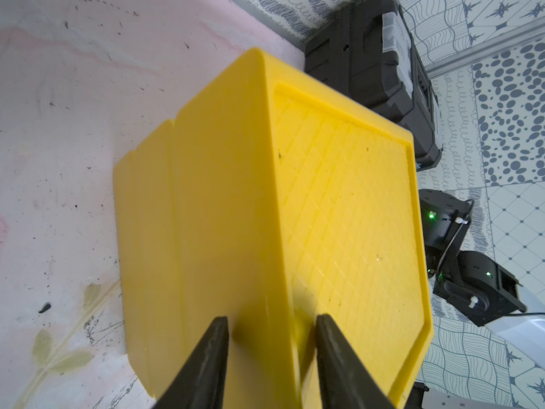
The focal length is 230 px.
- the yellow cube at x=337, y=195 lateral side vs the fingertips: right
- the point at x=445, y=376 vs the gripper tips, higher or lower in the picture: lower
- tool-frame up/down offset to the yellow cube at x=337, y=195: up: 39 mm
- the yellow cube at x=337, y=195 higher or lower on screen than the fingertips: higher
